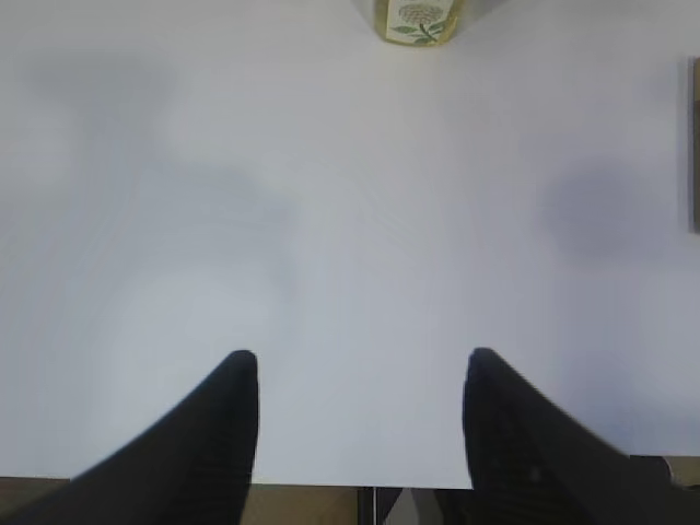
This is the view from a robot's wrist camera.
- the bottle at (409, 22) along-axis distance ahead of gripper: 29.4 cm.
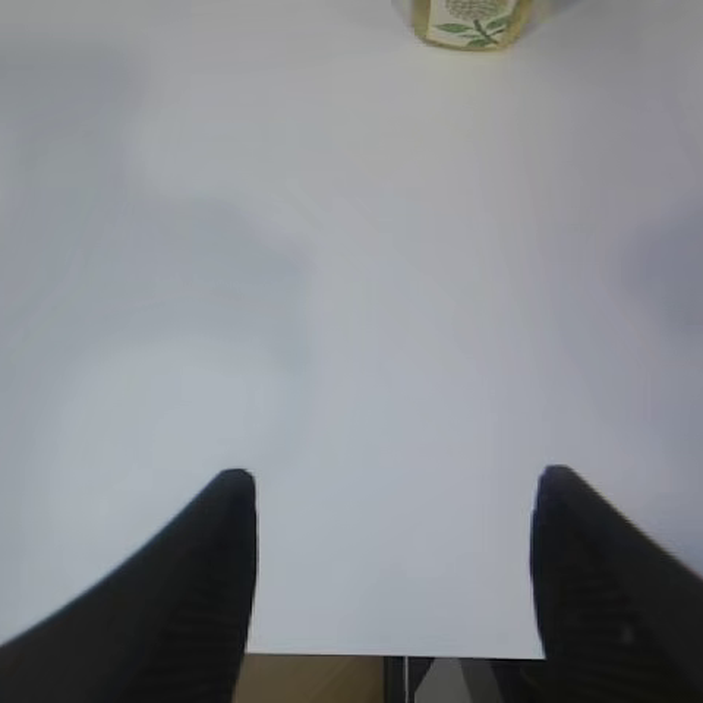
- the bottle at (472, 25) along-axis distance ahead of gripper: 28.6 cm.
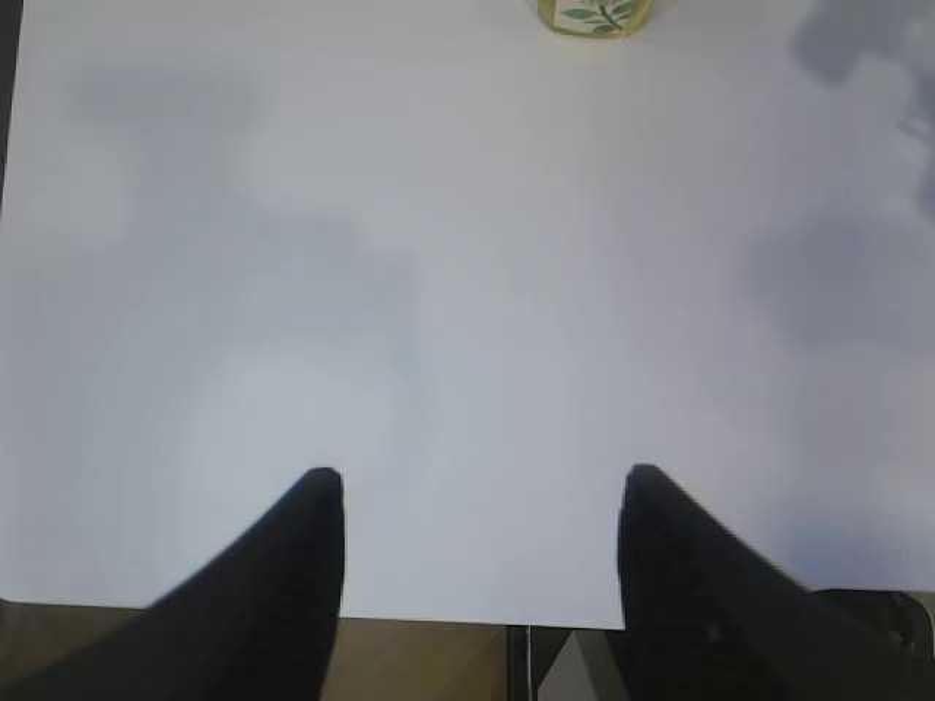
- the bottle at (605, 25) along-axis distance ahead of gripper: 31.3 cm.
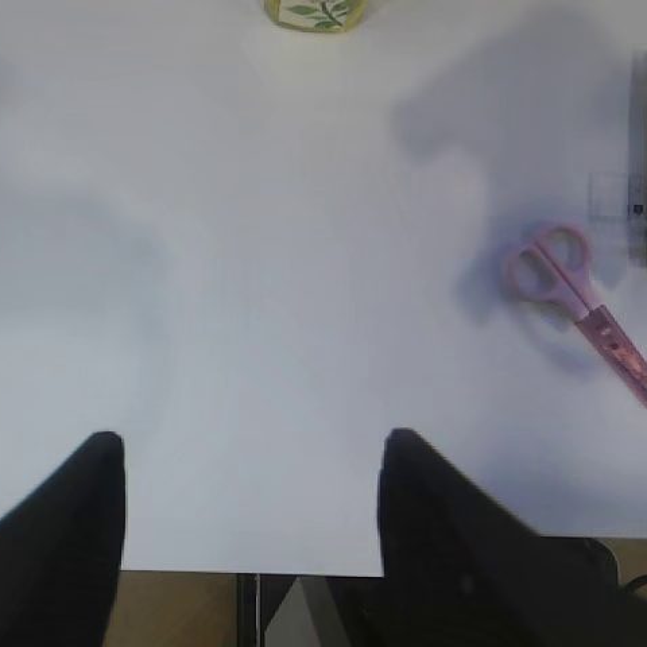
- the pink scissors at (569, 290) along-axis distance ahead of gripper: 25.9 cm.
